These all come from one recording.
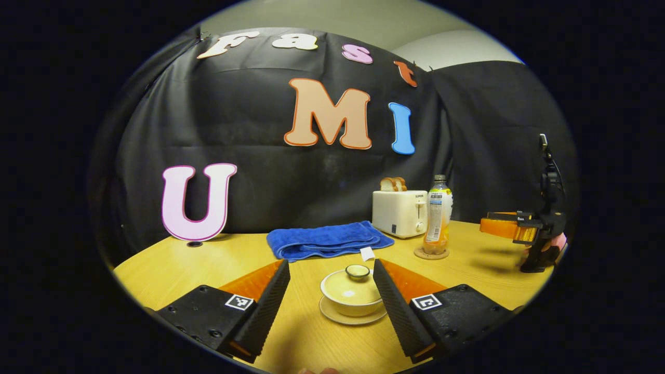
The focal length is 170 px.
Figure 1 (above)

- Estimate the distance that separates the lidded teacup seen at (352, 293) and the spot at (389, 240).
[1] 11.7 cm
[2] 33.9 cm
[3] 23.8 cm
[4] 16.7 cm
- 2
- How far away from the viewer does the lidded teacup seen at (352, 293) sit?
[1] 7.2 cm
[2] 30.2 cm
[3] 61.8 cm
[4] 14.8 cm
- 4
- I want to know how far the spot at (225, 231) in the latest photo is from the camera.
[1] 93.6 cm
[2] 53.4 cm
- 2
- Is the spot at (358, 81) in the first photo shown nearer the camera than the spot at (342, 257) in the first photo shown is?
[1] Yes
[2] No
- 2
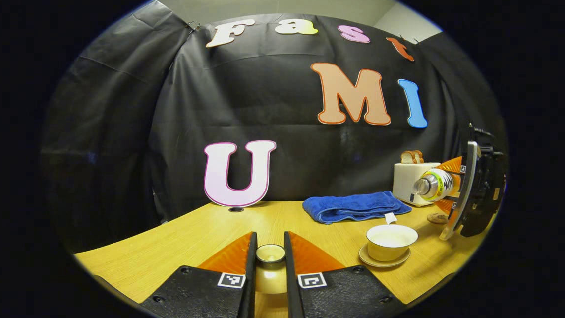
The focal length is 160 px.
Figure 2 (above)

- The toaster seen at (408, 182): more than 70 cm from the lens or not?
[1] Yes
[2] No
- 2
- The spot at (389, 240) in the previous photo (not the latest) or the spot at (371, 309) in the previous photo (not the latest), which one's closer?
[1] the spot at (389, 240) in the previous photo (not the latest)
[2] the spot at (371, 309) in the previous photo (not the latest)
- 2
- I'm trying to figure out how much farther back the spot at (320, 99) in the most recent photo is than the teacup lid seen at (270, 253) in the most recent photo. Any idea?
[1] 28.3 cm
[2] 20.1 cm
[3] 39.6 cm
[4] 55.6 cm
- 4
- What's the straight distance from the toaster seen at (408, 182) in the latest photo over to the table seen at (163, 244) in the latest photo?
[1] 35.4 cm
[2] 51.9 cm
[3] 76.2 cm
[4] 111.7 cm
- 3
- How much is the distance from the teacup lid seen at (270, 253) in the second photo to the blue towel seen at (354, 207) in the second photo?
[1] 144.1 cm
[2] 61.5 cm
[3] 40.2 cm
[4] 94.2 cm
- 3
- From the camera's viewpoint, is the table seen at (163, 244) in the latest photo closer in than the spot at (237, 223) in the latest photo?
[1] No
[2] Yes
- 2
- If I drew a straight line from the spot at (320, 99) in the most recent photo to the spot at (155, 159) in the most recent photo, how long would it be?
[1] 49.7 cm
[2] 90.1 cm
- 2
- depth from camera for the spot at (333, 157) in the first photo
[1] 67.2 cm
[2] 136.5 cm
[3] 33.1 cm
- 1
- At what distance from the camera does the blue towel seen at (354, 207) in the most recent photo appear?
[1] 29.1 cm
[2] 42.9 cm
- 2
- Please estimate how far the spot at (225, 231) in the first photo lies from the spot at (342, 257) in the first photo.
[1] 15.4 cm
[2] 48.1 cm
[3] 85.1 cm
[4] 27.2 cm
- 2
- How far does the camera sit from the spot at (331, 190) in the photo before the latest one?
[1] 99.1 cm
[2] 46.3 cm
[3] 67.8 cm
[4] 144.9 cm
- 3
